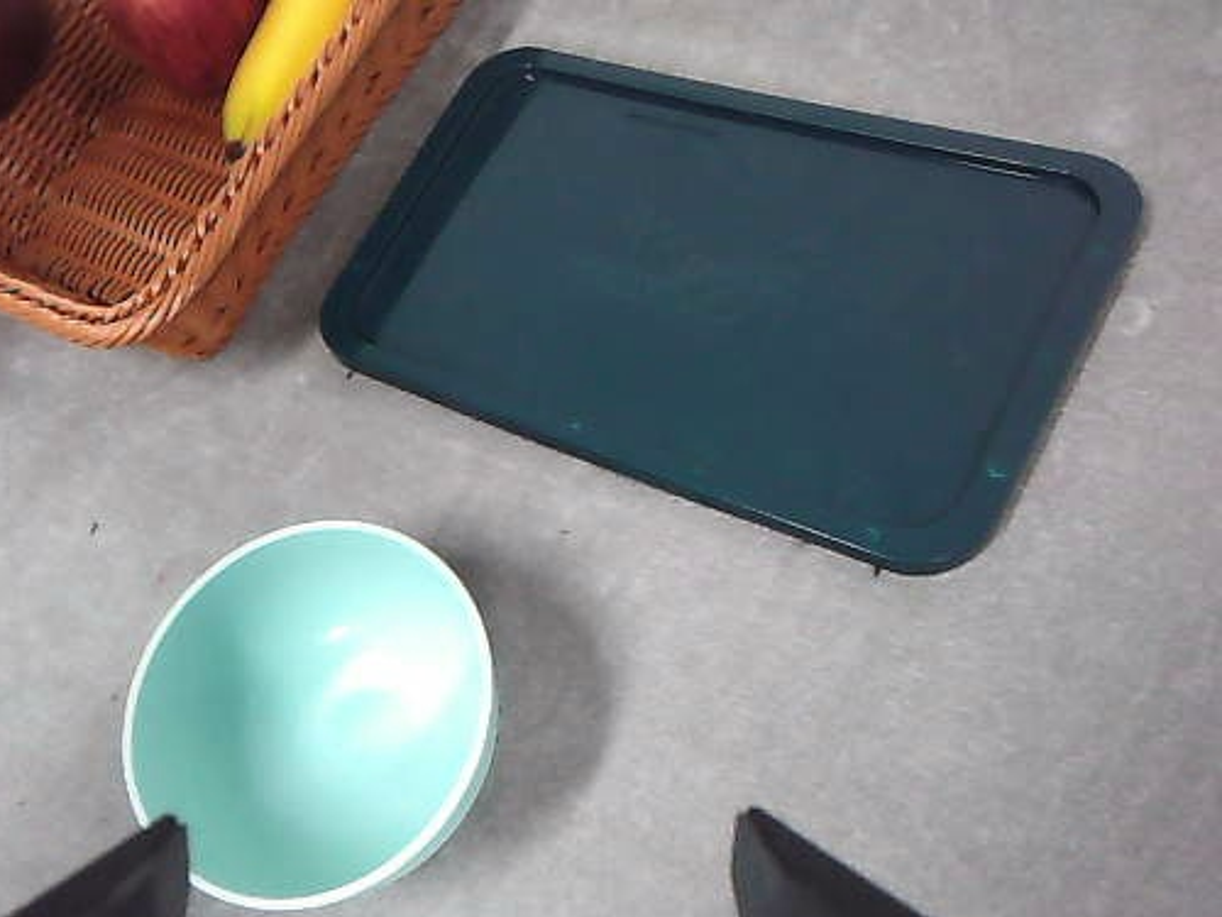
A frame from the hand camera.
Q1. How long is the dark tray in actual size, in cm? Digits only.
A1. 27

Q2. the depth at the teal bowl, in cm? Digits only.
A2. 39

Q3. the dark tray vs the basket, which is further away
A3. basket

